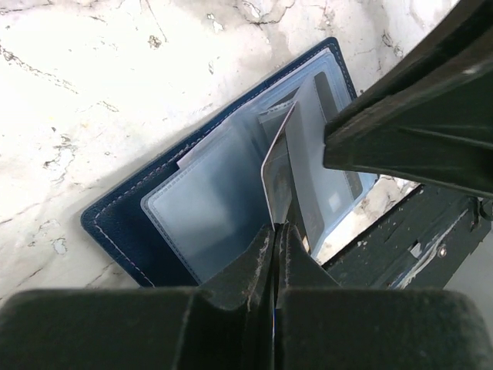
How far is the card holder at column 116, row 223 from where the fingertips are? 66 millimetres
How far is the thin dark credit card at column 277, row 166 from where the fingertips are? 30 millimetres
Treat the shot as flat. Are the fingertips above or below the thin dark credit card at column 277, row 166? below
